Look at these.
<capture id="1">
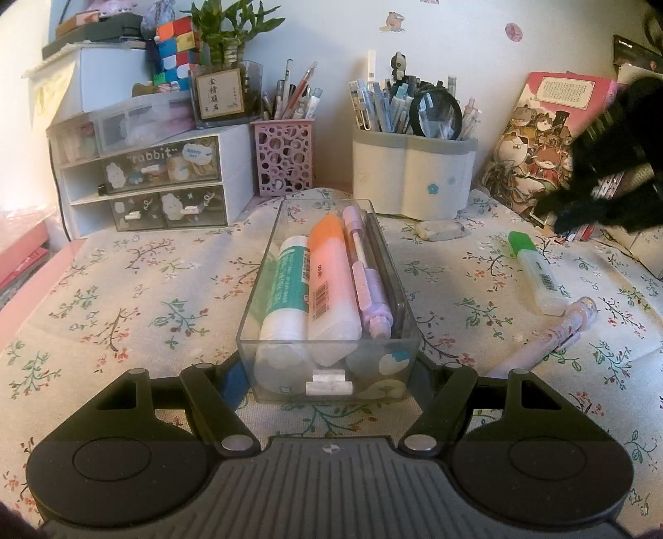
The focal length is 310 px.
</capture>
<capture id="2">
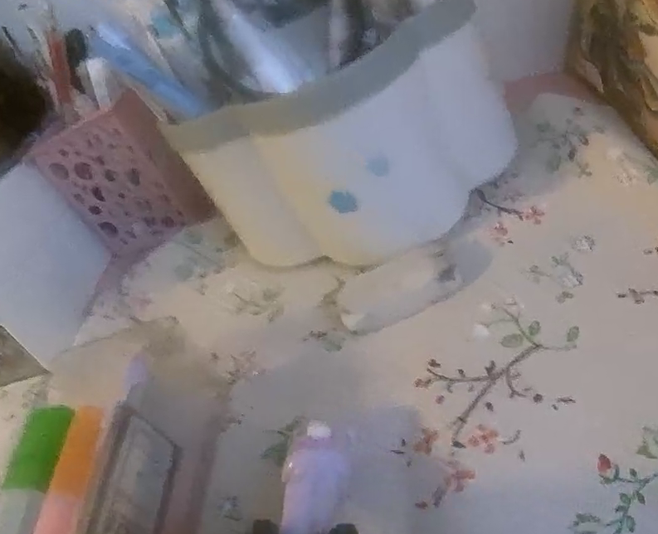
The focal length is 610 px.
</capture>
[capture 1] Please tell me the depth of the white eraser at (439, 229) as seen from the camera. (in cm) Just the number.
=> 27.7
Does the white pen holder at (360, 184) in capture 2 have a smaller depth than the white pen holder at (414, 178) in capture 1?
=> Yes.
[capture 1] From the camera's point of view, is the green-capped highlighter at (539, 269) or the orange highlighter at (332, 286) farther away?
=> green-capped highlighter
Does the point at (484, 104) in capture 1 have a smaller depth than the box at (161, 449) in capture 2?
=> No.
